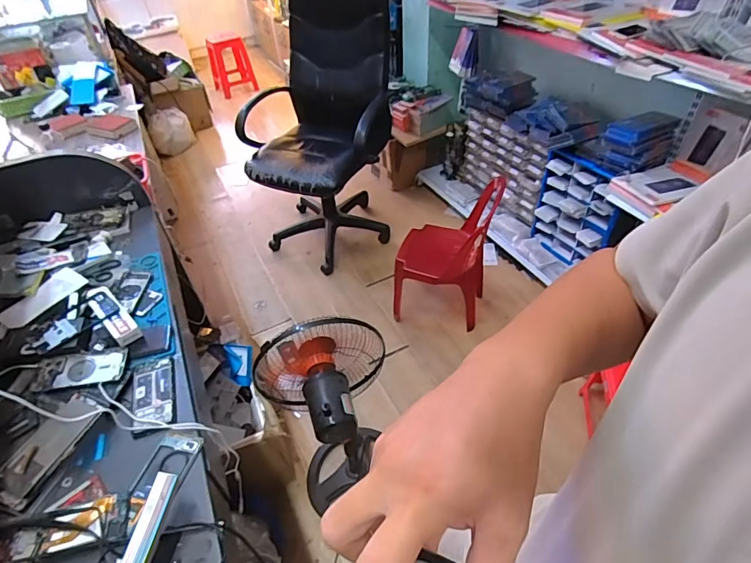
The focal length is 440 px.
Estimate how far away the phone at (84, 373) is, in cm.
85.2
